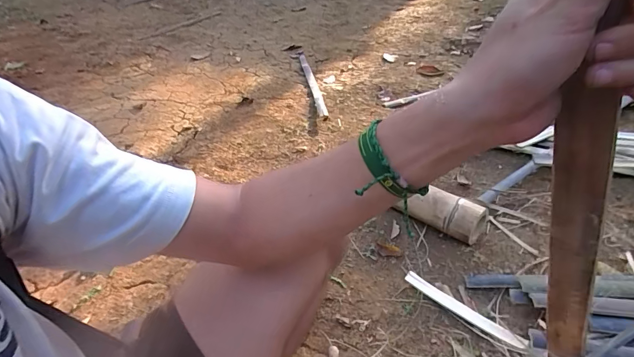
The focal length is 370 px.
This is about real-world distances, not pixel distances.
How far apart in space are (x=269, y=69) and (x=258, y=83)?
0.542 ft

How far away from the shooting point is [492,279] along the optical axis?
793 millimetres

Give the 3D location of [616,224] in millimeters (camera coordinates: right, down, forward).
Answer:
(727, 111, 891)

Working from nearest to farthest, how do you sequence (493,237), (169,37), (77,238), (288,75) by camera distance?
(77,238)
(493,237)
(288,75)
(169,37)

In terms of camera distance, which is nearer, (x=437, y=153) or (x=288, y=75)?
(x=437, y=153)

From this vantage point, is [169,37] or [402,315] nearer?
[402,315]

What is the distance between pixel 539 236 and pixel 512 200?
0.134 m

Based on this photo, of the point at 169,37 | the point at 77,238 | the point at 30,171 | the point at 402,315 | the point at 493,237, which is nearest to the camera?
the point at 30,171

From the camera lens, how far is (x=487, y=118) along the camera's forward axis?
0.724 ft

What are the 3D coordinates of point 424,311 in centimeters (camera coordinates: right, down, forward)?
(22.5, 27.8, 76.7)

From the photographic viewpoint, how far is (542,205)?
95.5 cm

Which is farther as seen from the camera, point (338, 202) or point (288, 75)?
point (288, 75)

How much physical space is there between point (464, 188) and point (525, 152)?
0.257 metres

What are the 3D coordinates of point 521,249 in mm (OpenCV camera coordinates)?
(484, 168, 870)

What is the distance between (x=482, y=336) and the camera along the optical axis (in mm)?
709

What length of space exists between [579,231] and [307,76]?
1.583 metres

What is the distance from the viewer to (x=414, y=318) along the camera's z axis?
2.485ft

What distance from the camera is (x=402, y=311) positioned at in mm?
774

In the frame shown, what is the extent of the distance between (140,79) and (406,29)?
1.544m

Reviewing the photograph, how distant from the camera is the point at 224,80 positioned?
1812 millimetres

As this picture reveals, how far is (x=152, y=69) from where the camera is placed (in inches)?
79.04

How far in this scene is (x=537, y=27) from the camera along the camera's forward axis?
0.196 metres

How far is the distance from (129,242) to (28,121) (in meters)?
0.110
